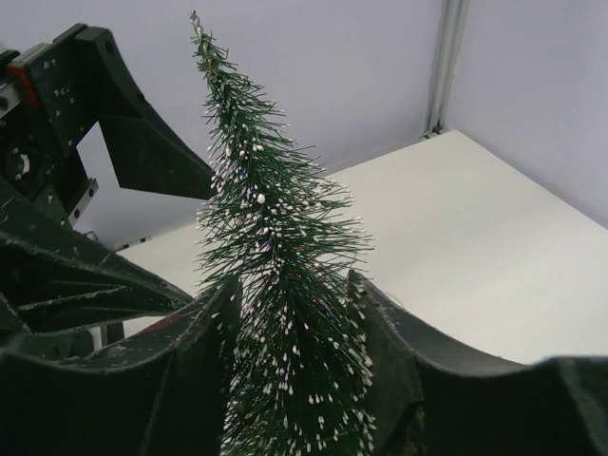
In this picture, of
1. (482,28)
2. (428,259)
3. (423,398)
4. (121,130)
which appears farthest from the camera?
(482,28)

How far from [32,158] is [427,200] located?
569mm

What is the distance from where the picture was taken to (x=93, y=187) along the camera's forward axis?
24.3 cm

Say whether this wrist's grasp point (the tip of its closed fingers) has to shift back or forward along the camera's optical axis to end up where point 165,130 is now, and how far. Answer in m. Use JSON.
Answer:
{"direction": "forward", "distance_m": 0.080}

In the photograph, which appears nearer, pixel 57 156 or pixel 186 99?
pixel 57 156

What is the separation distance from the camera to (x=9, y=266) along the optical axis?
0.155m

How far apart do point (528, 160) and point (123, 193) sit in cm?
71.0

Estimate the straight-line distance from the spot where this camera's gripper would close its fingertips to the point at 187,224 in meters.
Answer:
0.609

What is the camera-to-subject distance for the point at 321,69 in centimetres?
64.3

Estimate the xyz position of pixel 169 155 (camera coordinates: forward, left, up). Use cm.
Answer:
(23.4, 8.5, 4.8)

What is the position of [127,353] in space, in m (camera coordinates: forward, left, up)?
(0.072, 0.034, -0.024)

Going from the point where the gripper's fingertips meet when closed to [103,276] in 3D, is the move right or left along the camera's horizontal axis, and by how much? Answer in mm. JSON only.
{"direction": "left", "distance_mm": 86}

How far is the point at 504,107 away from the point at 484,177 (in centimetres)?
12.8

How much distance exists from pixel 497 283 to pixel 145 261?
528mm

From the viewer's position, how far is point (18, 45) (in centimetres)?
45.4

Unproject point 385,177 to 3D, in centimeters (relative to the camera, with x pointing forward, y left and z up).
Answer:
(69.0, -15.1, 10.0)

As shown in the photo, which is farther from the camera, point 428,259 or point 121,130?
point 428,259

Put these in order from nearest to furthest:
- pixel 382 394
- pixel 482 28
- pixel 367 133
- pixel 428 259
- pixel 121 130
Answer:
pixel 382 394 < pixel 121 130 < pixel 428 259 < pixel 482 28 < pixel 367 133

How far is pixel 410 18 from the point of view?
2.135 feet

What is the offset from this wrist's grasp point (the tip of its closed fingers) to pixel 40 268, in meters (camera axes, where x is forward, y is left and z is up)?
(0.012, 0.112, 0.004)

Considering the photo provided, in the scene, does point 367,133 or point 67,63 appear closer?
point 67,63

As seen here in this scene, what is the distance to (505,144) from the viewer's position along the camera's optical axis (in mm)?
685

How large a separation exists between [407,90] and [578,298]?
1.581 ft

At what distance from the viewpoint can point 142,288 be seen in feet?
0.569

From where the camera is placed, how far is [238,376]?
12.7 cm

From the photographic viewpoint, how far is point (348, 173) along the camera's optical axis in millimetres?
707

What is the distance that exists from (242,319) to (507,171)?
678 millimetres
